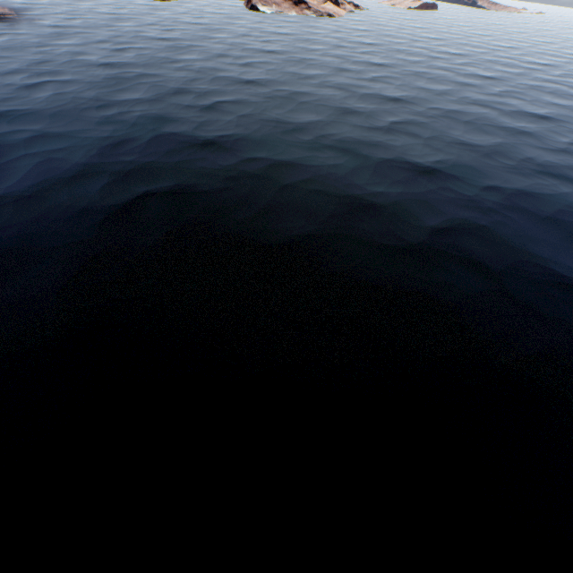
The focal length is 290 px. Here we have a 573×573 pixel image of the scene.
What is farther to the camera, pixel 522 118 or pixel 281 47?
pixel 281 47

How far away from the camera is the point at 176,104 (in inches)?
1240

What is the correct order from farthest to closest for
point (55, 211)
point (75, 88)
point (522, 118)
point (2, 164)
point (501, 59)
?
point (501, 59) → point (522, 118) → point (75, 88) → point (2, 164) → point (55, 211)

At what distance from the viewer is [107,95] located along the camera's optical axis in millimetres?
31719

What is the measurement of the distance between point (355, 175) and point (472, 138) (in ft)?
58.5

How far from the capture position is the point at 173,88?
34906 millimetres

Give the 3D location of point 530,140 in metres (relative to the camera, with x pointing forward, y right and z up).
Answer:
(32.41, 27.60, 16.56)

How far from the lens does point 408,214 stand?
67.6 ft

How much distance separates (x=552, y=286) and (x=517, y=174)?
15.2 m

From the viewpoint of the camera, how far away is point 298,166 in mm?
24172

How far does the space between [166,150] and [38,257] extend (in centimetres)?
1371

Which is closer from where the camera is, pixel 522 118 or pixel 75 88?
pixel 75 88

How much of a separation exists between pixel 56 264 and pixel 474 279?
75.4 ft

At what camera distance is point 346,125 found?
31.1 metres

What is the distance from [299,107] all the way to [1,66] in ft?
122

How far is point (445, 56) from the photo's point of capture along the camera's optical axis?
6197cm

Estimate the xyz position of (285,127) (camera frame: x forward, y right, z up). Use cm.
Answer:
(2947, -14, 1635)

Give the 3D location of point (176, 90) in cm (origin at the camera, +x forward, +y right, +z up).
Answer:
(3438, -1316, 2347)

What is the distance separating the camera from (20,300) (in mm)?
13383

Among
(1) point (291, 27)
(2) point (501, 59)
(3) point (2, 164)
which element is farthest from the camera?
(1) point (291, 27)

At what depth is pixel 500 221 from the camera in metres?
20.9

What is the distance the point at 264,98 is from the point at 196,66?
15.8 meters

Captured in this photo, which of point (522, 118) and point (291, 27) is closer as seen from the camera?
point (522, 118)
